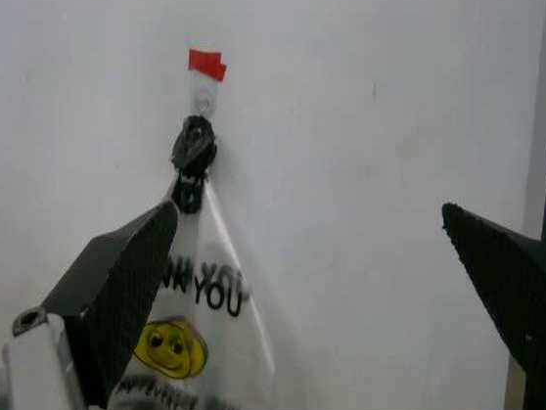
Point (391, 124): less than 70 centimetres from camera? (yes/no) Yes.
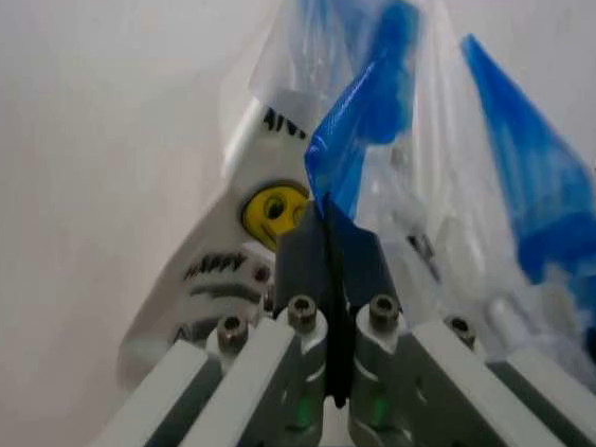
Point (64, 342): less than 20 centimetres from camera? (yes/no) No.
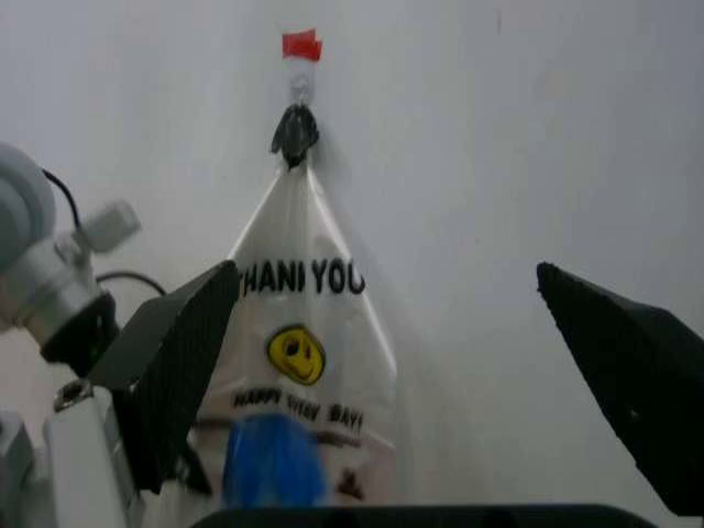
Point (660, 250): less than 30 centimetres from camera? (yes/no) No.
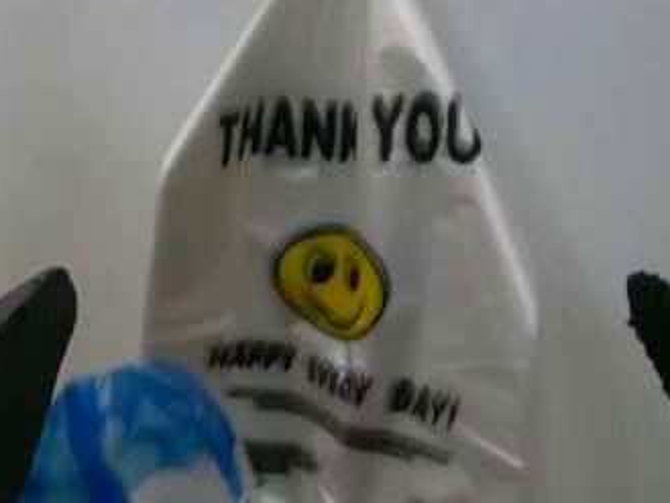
Point (178, 440): less than 70 centimetres from camera? (yes/no) Yes.
